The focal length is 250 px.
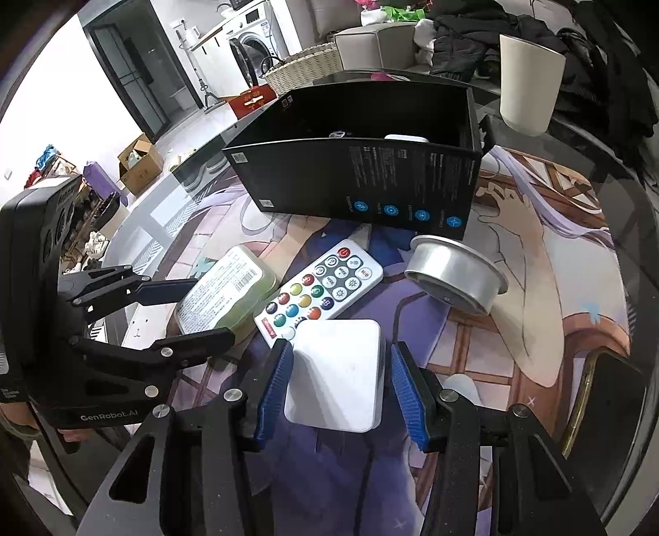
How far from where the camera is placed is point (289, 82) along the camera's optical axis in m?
0.83

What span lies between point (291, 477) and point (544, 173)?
33.4 centimetres

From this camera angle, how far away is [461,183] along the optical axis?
0.12 meters

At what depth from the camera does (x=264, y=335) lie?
0.15 metres

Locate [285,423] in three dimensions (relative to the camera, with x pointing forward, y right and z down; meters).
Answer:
(0.130, -0.033, 0.081)

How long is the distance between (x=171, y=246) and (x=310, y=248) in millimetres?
175

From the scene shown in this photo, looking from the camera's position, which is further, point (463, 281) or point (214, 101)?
point (214, 101)

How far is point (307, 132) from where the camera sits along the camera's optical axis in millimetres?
235

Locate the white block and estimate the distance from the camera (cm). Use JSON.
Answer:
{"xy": [338, 371], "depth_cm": 11.4}

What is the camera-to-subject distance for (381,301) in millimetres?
155

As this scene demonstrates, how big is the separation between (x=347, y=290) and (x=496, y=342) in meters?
0.10

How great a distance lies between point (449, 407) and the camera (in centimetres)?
6.8

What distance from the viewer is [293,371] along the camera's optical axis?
120 mm

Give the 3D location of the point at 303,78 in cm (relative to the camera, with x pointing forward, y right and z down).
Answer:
(81.1, -16.3, -89.4)

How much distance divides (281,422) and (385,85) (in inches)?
10.66

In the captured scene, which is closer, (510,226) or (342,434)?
(342,434)

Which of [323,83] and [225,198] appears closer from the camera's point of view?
[225,198]

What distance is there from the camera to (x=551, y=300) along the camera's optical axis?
12.7 centimetres
